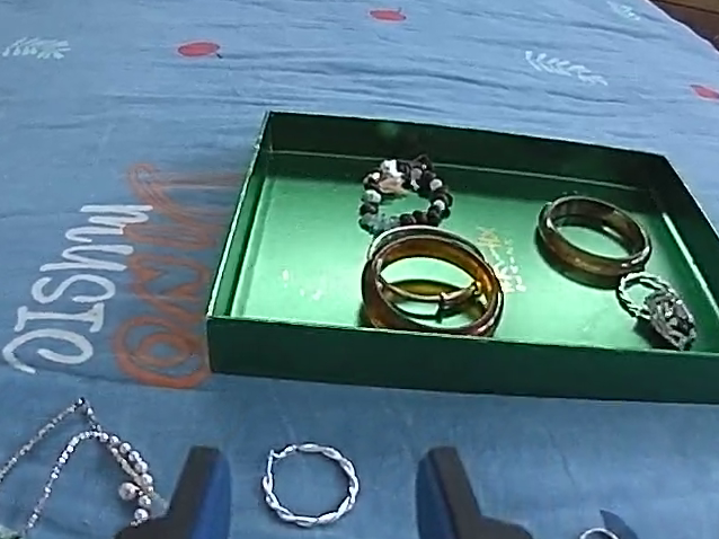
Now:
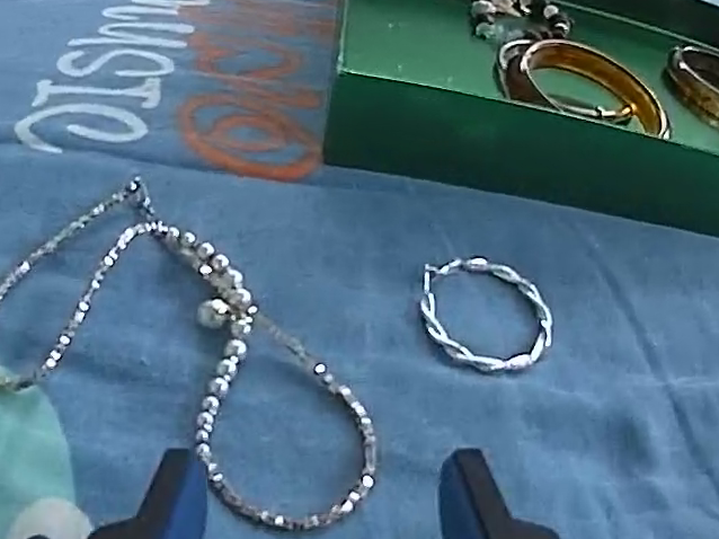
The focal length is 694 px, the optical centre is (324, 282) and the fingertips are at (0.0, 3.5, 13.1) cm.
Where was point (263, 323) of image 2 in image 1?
[156, 498]
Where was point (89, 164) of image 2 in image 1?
[53, 382]
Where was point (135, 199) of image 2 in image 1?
[82, 410]
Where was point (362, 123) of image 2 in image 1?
[231, 349]
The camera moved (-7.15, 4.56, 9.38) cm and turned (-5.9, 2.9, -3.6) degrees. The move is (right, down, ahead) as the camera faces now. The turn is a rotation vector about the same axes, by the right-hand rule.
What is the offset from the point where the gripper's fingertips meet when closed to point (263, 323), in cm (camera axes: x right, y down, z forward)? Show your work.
In image 1: (156, 498)
Lens distortion: too large to triangulate
Depth ≈ 18.4 cm
Right of the camera = (x - centre x) * depth / focal length = (263 - 324) * 18.4 / 694 = -1.6 cm
Down from the camera = (y - centre y) * depth / focal length = (323 - 282) * 18.4 / 694 = 1.1 cm
Offset = (right, down, depth) - fingertips = (-1.6, 1.1, 18.4) - (0.0, 3.5, 13.1) = (-1.6, -2.4, 5.3) cm
Between the fingers? no
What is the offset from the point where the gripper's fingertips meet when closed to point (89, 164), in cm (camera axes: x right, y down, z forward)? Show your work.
In image 1: (53, 382)
Lens distortion: too large to triangulate
Depth ≈ 21.8 cm
Right of the camera ≈ -7.8 cm
Down from the camera ≈ -3.9 cm
Offset = (right, down, depth) - fingertips = (-7.8, -3.9, 21.8) - (0.0, 3.5, 13.1) = (-7.8, -7.4, 8.7) cm
Between the fingers? no
